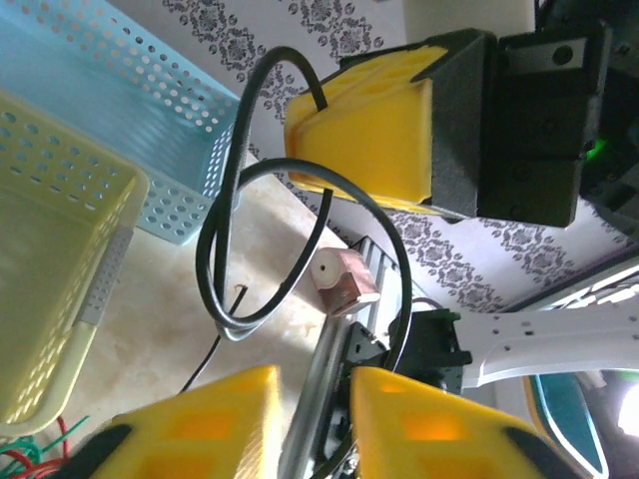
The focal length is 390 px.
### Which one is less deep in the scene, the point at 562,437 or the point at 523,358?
the point at 523,358

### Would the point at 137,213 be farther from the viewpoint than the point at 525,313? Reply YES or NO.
NO

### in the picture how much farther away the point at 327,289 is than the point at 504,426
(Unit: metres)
0.458 m

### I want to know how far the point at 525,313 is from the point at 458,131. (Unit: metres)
0.332 m

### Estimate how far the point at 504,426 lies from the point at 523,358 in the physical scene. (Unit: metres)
0.354 m

